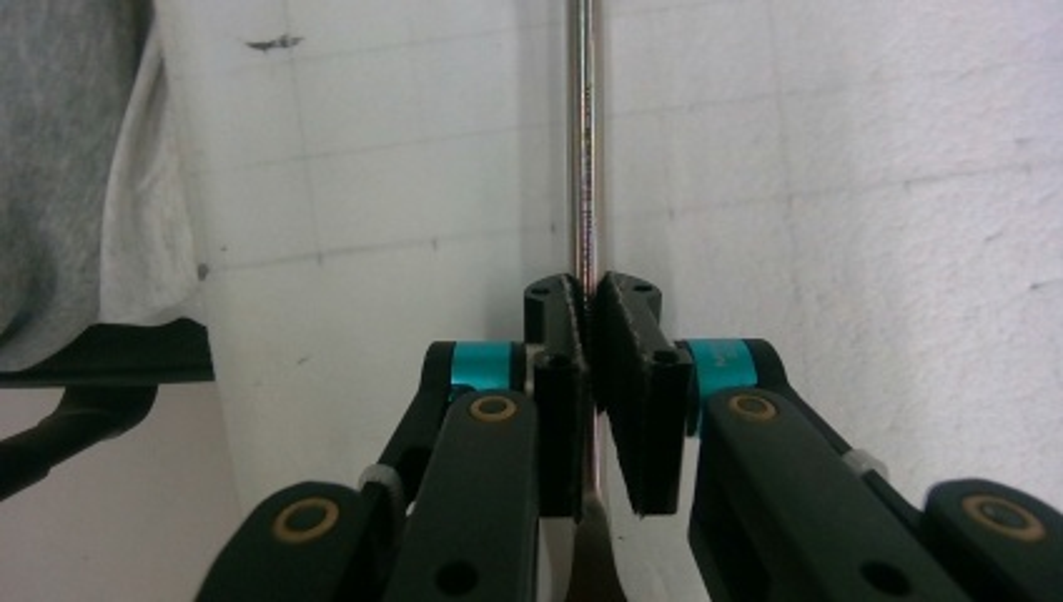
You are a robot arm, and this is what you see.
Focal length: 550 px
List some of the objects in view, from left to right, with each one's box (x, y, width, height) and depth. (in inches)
- gray fabric: [0, 0, 145, 371]; 6.8 in
- gray fabric: [98, 28, 100, 298]; 8.5 in

